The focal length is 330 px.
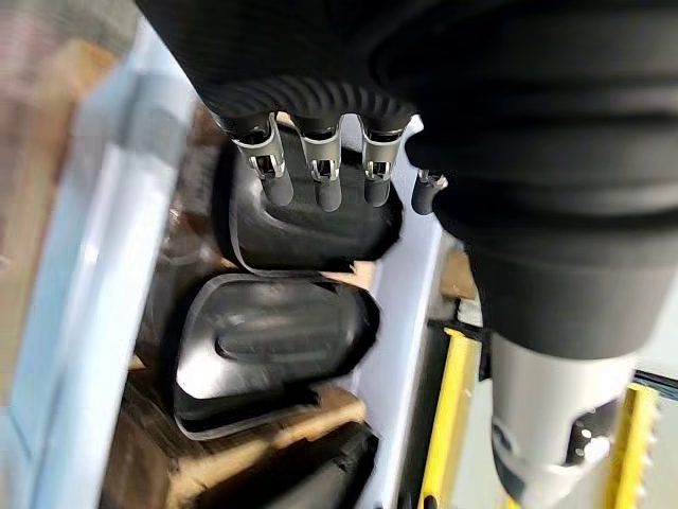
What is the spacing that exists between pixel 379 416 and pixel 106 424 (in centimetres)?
37.3

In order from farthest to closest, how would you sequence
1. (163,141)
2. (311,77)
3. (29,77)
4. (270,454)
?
(29,77), (270,454), (163,141), (311,77)

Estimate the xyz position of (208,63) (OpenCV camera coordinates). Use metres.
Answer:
(-0.031, -0.048, 0.075)

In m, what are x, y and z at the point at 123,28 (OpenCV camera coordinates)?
(-0.373, -0.411, 0.551)

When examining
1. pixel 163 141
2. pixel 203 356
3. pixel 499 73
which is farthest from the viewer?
pixel 203 356

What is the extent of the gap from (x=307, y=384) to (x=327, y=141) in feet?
0.958

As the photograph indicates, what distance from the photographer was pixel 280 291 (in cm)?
32.6

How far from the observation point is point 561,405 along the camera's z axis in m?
0.063

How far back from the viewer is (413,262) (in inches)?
18.40

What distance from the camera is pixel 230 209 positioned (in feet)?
0.868

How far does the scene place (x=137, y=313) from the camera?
0.166 meters

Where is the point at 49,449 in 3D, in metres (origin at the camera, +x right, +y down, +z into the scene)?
(-0.139, 0.082, 0.154)

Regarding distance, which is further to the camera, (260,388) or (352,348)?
(352,348)

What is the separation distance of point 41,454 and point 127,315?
7.4 centimetres

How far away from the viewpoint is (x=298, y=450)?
0.342 meters

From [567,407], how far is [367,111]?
0.279 ft

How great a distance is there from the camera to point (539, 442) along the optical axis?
0.229 ft

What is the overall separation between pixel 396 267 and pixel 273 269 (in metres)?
0.216

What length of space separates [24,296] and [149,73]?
340mm

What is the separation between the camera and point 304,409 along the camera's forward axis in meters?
0.351

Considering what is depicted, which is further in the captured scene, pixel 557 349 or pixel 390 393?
pixel 390 393

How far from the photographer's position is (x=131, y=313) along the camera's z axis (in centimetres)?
16.4

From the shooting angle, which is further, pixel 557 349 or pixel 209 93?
pixel 209 93
